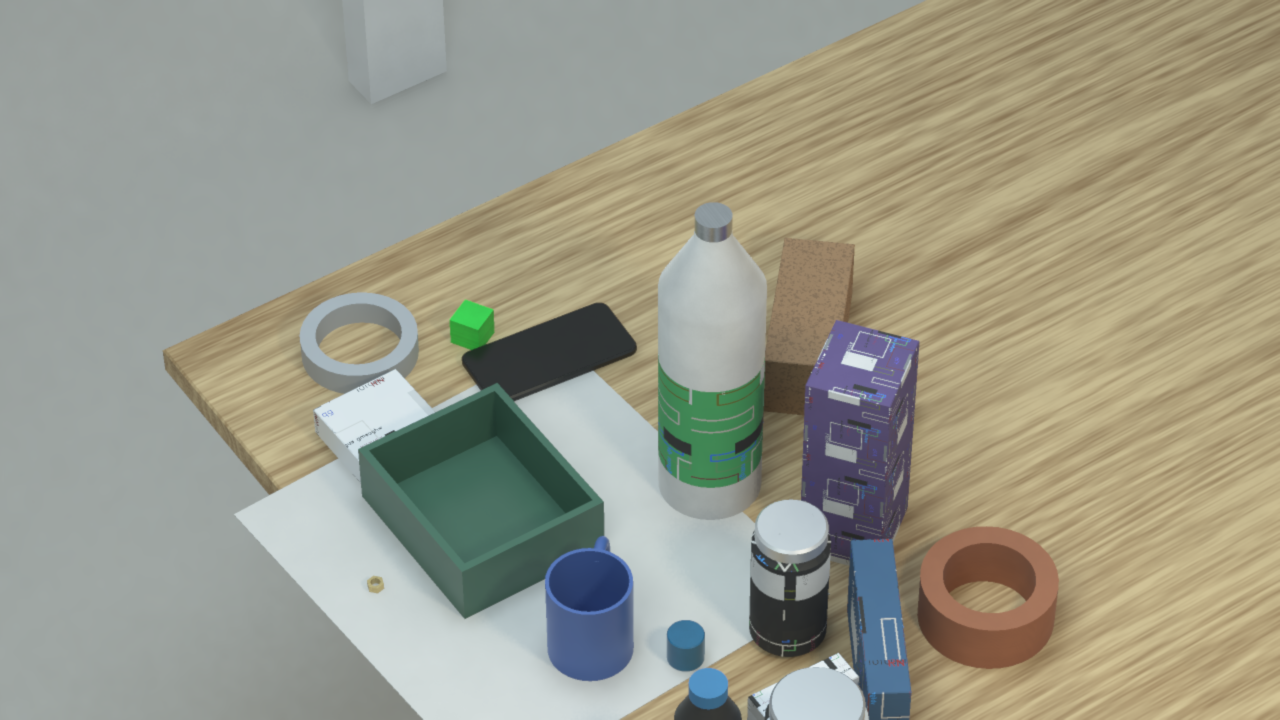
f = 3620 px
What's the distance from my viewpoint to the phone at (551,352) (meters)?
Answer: About 3.18 m.
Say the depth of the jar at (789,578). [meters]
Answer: About 2.87 m.
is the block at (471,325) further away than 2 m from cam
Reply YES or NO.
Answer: YES.
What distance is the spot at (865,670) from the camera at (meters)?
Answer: About 2.83 m.
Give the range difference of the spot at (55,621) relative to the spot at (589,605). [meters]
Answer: About 0.87 m.
